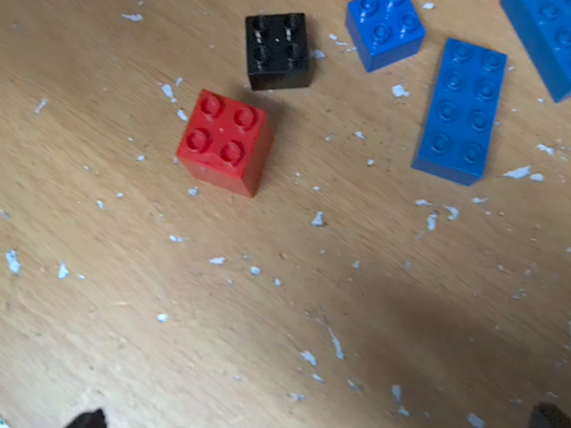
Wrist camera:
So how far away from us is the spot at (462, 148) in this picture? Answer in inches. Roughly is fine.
9 inches
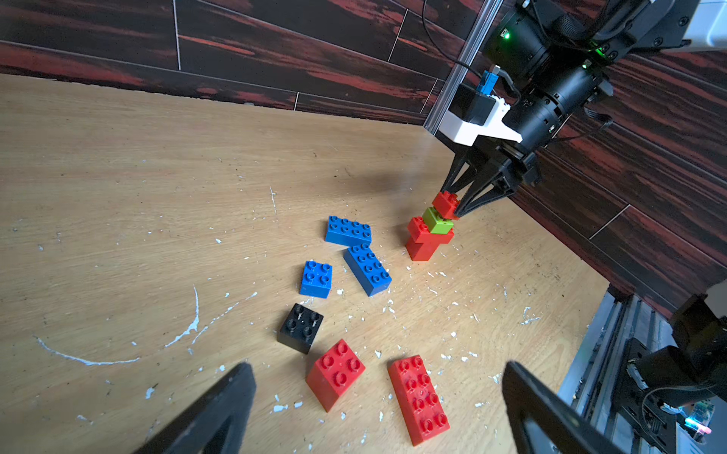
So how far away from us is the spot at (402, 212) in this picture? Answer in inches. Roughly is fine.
19 inches
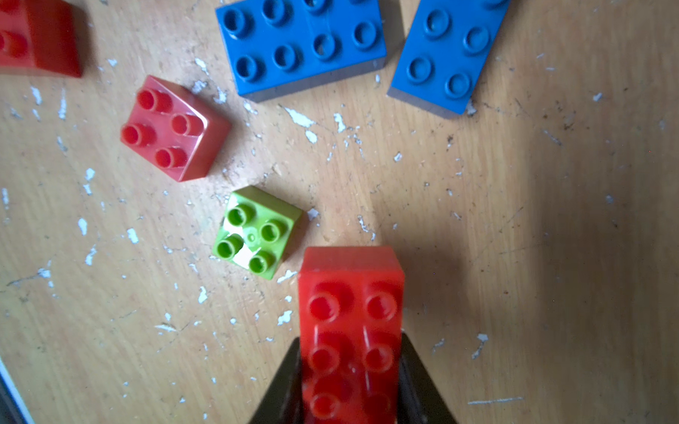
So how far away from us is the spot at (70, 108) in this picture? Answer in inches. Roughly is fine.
5 inches
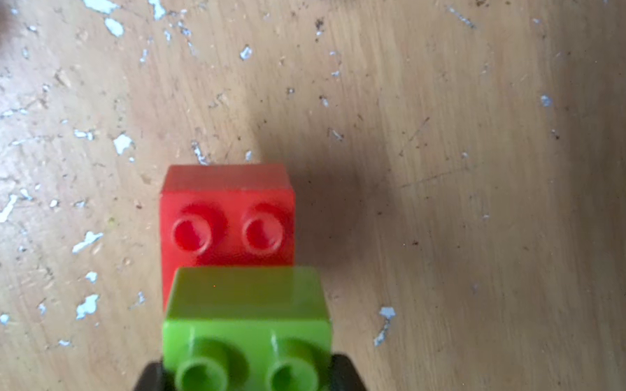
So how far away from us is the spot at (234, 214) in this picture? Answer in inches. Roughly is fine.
4 inches
